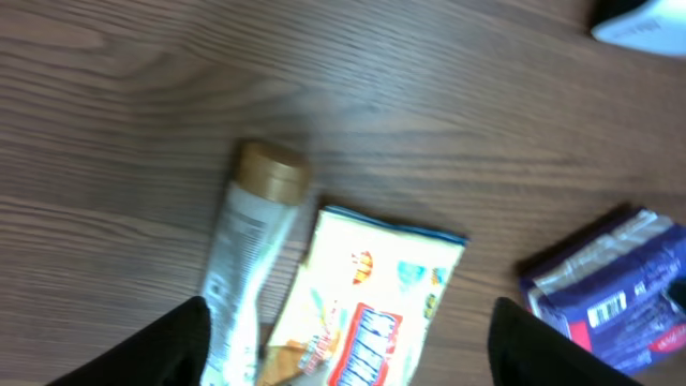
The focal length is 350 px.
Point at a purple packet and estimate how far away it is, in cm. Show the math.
Location: (594, 294)
Endpoints: (590, 239), (660, 359)
Span in pixels = sqrt((660 - 590)**2 + (359 - 239)**2) = 139 px
True span ~ 11.4 cm
Depth = focal length * true span / span in pixels = 350 * 11.4 / 139 = 28.7 cm
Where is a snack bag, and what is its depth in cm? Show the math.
Location: (375, 271)
Endpoints: (293, 285), (425, 337)
Span in pixels = sqrt((425 - 293)**2 + (337 - 285)**2) = 142 px
True span ~ 11.5 cm
Depth = focal length * true span / span in pixels = 350 * 11.5 / 142 = 28.3 cm
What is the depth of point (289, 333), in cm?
29.6
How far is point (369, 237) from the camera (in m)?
0.257
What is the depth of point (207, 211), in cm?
26.5
